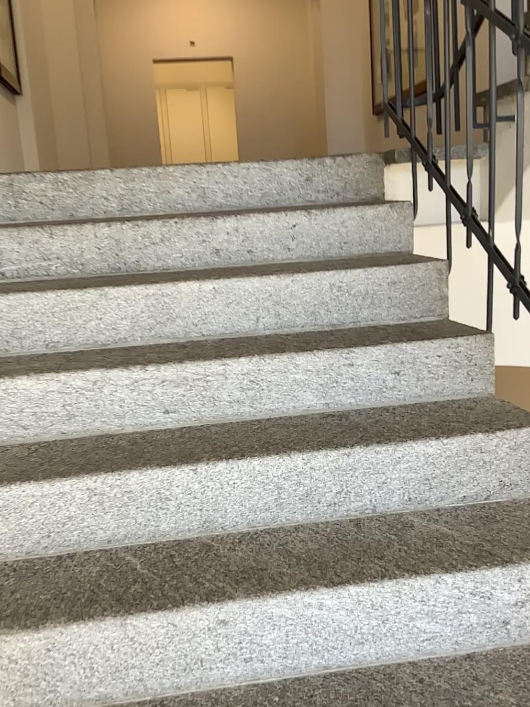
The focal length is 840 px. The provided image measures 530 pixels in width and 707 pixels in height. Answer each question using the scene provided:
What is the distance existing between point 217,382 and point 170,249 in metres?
0.64

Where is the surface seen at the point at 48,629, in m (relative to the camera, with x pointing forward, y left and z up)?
(1.36, 0.35, -0.45)

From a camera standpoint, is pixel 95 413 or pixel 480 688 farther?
pixel 95 413

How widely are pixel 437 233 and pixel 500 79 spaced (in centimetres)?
48

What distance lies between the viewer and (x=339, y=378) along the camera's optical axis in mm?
2001

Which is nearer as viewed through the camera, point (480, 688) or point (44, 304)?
point (480, 688)

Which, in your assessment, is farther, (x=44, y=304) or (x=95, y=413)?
(x=44, y=304)

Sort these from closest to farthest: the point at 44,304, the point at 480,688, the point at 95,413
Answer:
the point at 480,688 < the point at 95,413 < the point at 44,304

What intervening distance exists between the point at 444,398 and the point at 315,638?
0.76 metres

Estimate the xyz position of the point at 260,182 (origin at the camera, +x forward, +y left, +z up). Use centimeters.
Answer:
(273, 1, 56)

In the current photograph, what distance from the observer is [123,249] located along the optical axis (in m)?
2.44

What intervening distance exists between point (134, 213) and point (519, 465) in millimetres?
1440

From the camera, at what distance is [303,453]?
1.70m

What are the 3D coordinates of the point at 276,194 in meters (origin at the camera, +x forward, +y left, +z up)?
(2.69, -0.04, 0.51)

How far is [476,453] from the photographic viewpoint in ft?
5.74

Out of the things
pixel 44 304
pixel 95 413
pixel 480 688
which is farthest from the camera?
pixel 44 304

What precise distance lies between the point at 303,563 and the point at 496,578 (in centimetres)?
34

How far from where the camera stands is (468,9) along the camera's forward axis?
6.95ft

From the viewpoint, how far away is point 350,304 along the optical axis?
225cm

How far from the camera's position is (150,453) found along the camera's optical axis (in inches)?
68.3

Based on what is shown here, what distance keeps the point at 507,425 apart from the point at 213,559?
2.31ft

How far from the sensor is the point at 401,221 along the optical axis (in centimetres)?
253

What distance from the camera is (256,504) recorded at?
168 centimetres
